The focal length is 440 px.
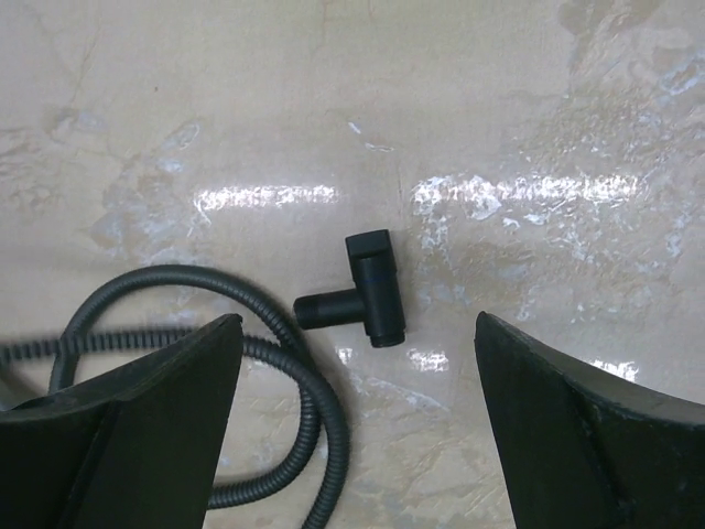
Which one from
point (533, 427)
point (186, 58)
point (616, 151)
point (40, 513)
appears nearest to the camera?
point (40, 513)

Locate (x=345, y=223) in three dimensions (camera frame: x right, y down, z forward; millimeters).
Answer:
(-10, -29, 260)

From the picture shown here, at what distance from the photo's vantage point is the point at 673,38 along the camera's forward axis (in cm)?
21.1

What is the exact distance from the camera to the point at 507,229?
0.780ft

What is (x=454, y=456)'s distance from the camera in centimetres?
25.6

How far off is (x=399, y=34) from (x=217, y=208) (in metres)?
0.152

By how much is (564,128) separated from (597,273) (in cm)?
7.9

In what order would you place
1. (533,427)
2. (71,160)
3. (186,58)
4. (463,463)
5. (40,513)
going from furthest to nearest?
(71,160), (186,58), (463,463), (533,427), (40,513)

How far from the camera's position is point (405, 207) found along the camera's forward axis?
25.0 centimetres

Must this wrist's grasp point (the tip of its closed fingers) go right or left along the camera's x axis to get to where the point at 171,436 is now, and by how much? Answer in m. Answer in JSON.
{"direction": "left", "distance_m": 0.040}

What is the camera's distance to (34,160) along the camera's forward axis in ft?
1.028

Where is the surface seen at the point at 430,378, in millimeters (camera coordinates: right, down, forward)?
(41, 63, 255)

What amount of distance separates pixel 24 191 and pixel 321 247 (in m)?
0.236

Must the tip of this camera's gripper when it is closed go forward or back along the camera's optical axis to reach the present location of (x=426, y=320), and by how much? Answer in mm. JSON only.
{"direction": "forward", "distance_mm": 103}

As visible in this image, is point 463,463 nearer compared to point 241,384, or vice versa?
point 463,463

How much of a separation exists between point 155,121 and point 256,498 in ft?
0.842

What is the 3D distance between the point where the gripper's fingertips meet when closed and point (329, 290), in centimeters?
11.8

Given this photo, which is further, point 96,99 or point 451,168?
point 96,99

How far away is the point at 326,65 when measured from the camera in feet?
0.836

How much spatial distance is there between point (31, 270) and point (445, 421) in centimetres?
31.8

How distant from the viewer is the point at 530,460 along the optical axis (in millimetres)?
100

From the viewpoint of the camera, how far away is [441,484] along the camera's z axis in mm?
259

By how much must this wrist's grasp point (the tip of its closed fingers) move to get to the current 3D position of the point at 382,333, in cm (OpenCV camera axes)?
(1.3, 1.6, 8.9)

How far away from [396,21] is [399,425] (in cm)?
23.6

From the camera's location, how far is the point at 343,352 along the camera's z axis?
26.7 cm

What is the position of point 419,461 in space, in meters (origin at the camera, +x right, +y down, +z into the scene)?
(0.035, 0.115, 0.261)

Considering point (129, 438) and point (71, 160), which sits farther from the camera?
point (71, 160)
